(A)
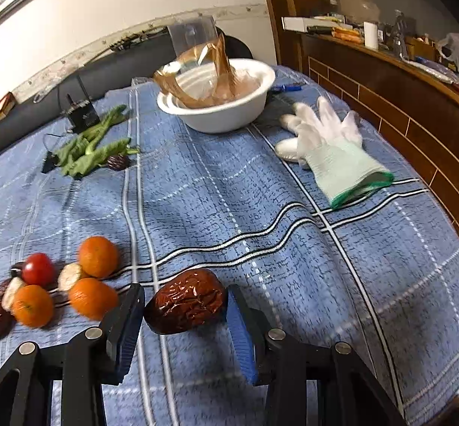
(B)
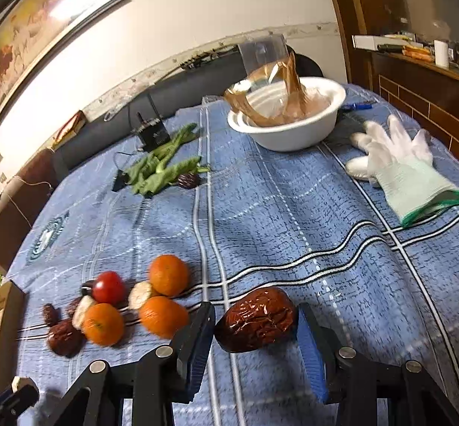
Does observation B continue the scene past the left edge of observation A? yes
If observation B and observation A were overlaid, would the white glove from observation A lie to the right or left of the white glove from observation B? left
